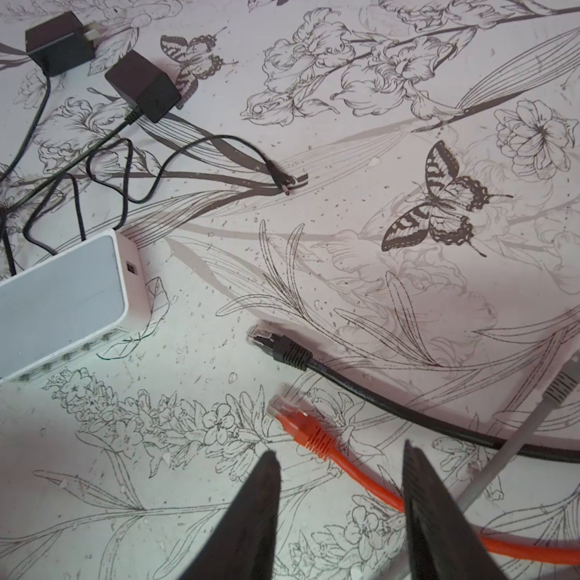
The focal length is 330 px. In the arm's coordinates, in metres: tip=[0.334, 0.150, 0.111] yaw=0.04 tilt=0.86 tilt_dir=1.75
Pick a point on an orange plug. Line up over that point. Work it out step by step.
Orange plug: at (301, 425)
Spot straight below the gripper: (365, 445)
Offset right in the image ≈ -0.035 m
Offset up in the image ≈ 0.010 m
Image right, in the arm's axes = (cos(yaw), sin(yaw)) = (cos(0.04), sin(0.04)) = (0.999, 0.040)
Image up, in the arm's axes = (-sin(yaw), cos(yaw)) = (-0.040, 0.999)
Move = offset right × image right + offset up × image up = -0.035 × (0.999, 0.040) + 0.010 × (-0.040, 0.999) = (-0.035, 0.009) m
Target = tip + move = (0.334, 0.150) + (-0.035, 0.009) = (0.299, 0.159) m
Length of the move = √((-0.035)² + 0.009²) = 0.036 m
Lined up already (within 0.02 m)? 0.036 ≥ 0.02, so no
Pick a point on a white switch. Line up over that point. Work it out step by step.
White switch: at (58, 306)
Spot straight below the gripper: (365, 445)
Offset right in the image ≈ -0.200 m
Offset up in the image ≈ 0.081 m
Image right, in the arm's axes = (cos(yaw), sin(yaw)) = (cos(0.04), sin(0.04)) = (0.999, 0.040)
Image up, in the arm's axes = (-sin(yaw), cos(yaw)) = (-0.040, 0.999)
Move = offset right × image right + offset up × image up = -0.200 × (0.999, 0.040) + 0.081 × (-0.040, 0.999) = (-0.203, 0.073) m
Target = tip + move = (0.334, 0.150) + (-0.203, 0.073) = (0.131, 0.223) m
Length of the move = √((-0.203)² + 0.073²) = 0.216 m
Lined up already (within 0.02 m)? 0.216 ≥ 0.02, so no
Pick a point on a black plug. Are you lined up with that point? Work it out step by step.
Black plug: at (281, 347)
Spot straight below the gripper: (365, 445)
Offset right in the image ≈ -0.049 m
Offset up in the image ≈ 0.052 m
Image right, in the arm's axes = (cos(yaw), sin(yaw)) = (cos(0.04), sin(0.04)) = (0.999, 0.040)
Image up, in the arm's axes = (-sin(yaw), cos(yaw)) = (-0.040, 0.999)
Move = offset right × image right + offset up × image up = -0.049 × (0.999, 0.040) + 0.052 × (-0.040, 0.999) = (-0.051, 0.050) m
Target = tip + move = (0.334, 0.150) + (-0.051, 0.050) = (0.283, 0.200) m
Length of the move = √((-0.051)² + 0.050²) = 0.071 m
Lined up (within 0.02 m)? 0.071 ≥ 0.02, so no
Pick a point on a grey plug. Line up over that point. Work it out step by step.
Grey plug: at (579, 361)
Spot straight below the gripper: (365, 445)
Offset right in the image ≈ 0.123 m
Offset up in the image ≈ 0.040 m
Image right, in the arm's axes = (cos(yaw), sin(yaw)) = (cos(0.04), sin(0.04)) = (0.999, 0.040)
Image up, in the arm's axes = (-sin(yaw), cos(yaw)) = (-0.040, 0.999)
Move = offset right × image right + offset up × image up = 0.123 × (0.999, 0.040) + 0.040 × (-0.040, 0.999) = (0.121, 0.045) m
Target = tip + move = (0.334, 0.150) + (0.121, 0.045) = (0.455, 0.195) m
Length of the move = √(0.121² + 0.045²) = 0.129 m
Lined up already (within 0.02 m)? 0.129 ≥ 0.02, so no
